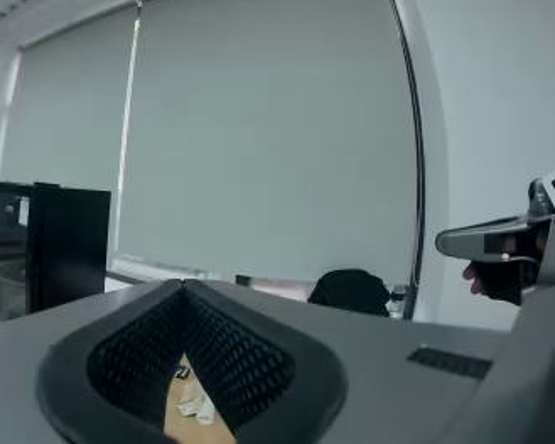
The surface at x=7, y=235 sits 62.3 cm from the camera.
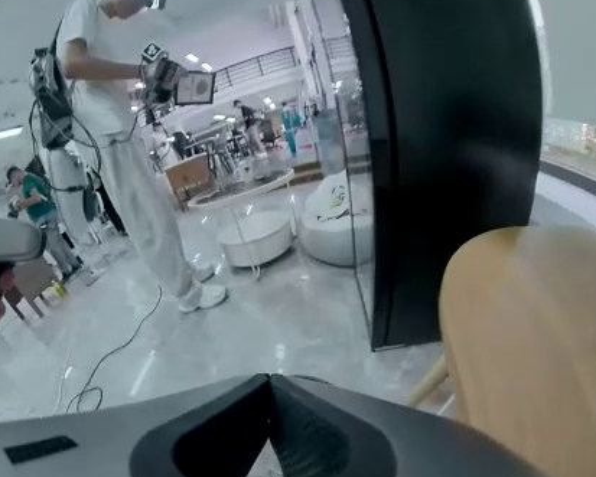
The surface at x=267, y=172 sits 122.9 cm from the camera.
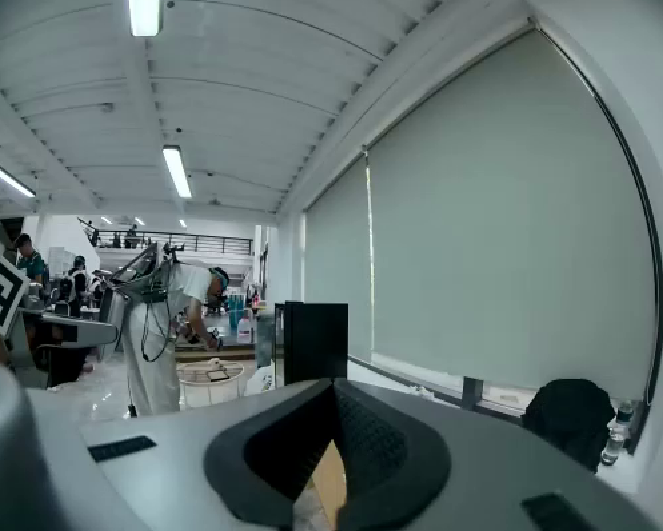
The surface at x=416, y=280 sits 126.3 cm from the camera.
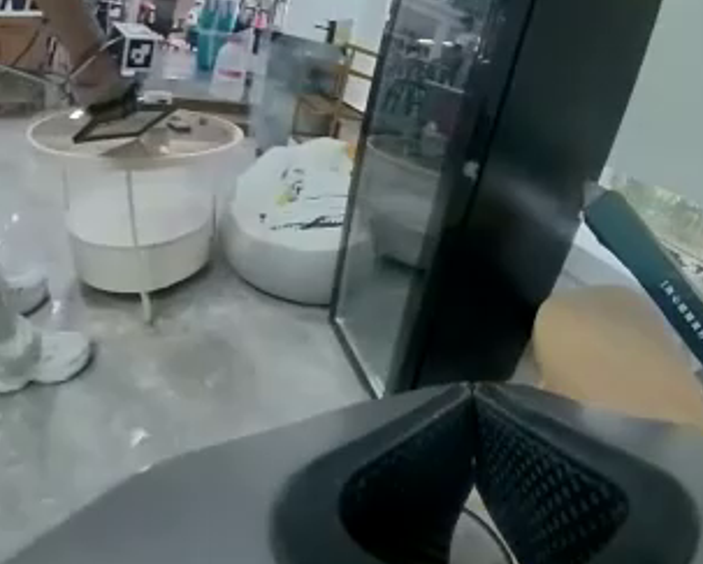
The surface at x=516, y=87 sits 38.9 cm from the camera.
